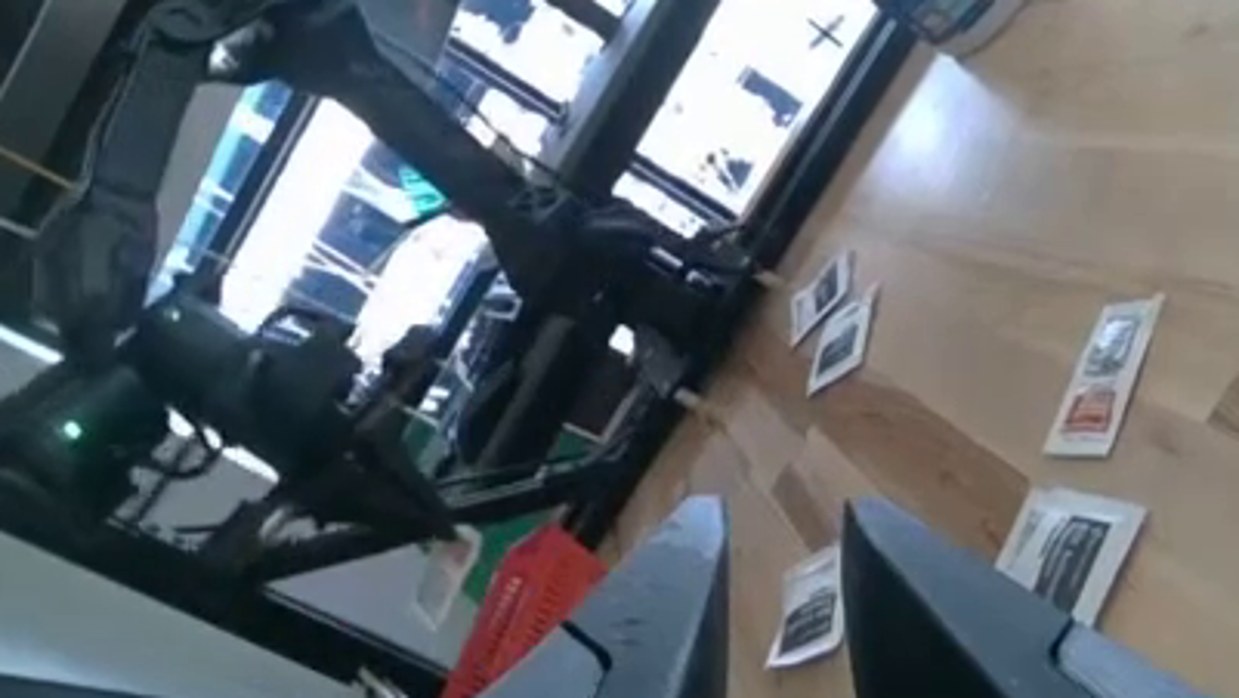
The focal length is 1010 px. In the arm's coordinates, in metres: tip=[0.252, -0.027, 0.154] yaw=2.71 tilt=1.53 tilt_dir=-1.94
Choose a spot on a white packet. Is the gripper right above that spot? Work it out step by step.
White packet: at (1092, 412)
Going straight down, the gripper lands: below the image
Offset right in the image: about -0.015 m
Offset up in the image: about 0.214 m
Image right, in the arm's axes = (cos(yaw), sin(yaw)) = (cos(2.71), sin(2.71)) = (-0.908, 0.418)
Image up, in the arm's axes = (-sin(yaw), cos(yaw)) = (-0.418, -0.908)
Move = offset right * image right + offset up * image up = -0.015 * (-0.908, 0.418) + 0.214 * (-0.418, -0.908) = (-0.076, -0.201) m
Goal = tip + move = (0.252, -0.027) + (-0.076, -0.201) = (0.176, -0.228) m
Distance to move = sqrt((-0.076)^2 + (-0.201)^2) = 0.215 m
Lined up (within 0.02 m)? 0.215 >= 0.02, so no
